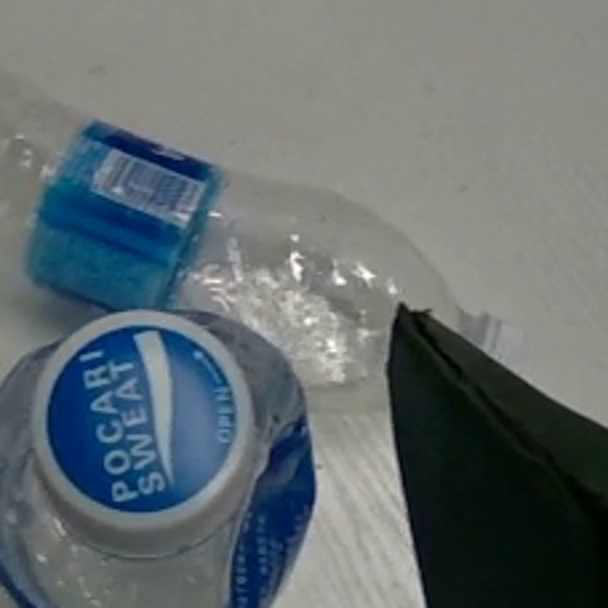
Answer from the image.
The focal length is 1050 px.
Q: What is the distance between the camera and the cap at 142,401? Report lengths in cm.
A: 14.0
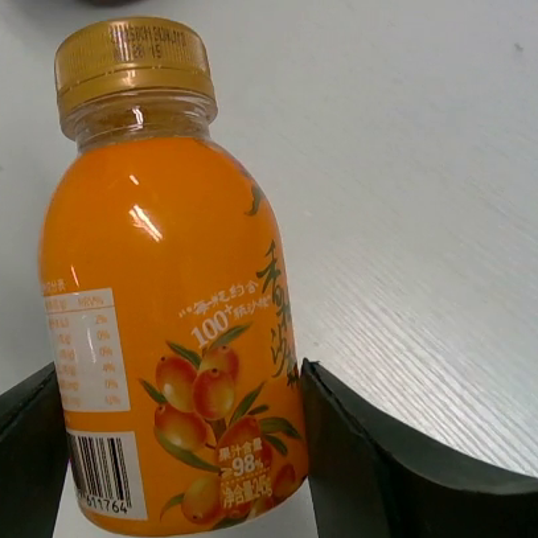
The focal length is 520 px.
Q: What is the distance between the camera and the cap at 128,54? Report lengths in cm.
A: 11.6
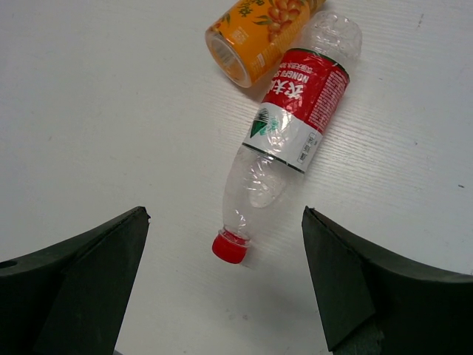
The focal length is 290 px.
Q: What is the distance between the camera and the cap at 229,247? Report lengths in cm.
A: 26.1
